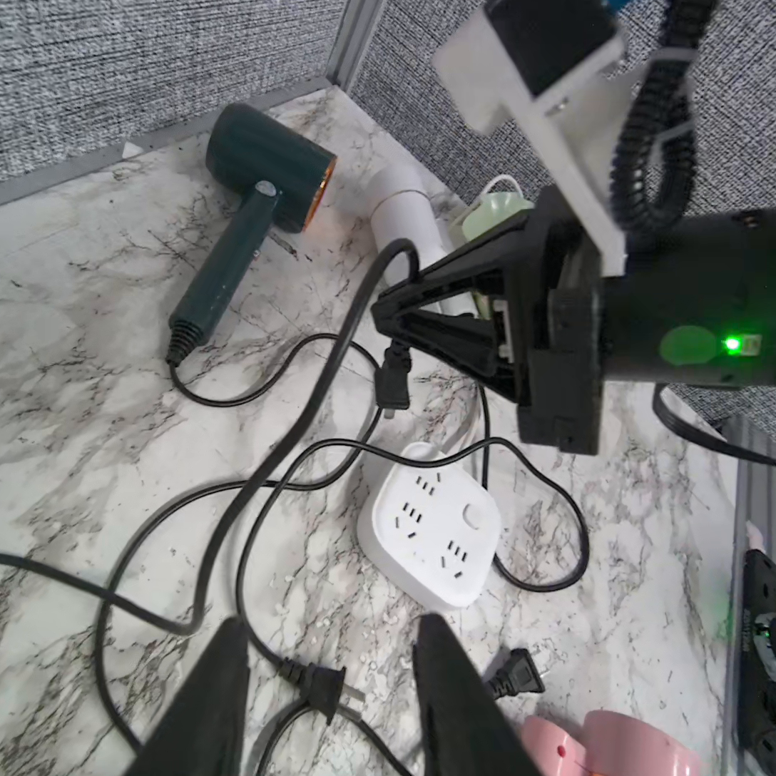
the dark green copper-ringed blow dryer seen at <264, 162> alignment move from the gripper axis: left 2.1 inches and up 1.8 inches
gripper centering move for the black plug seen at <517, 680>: right 5.2 inches and down 9.6 inches
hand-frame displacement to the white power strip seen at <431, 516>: right 3.1 inches, down 6.3 inches and forward 8.0 inches
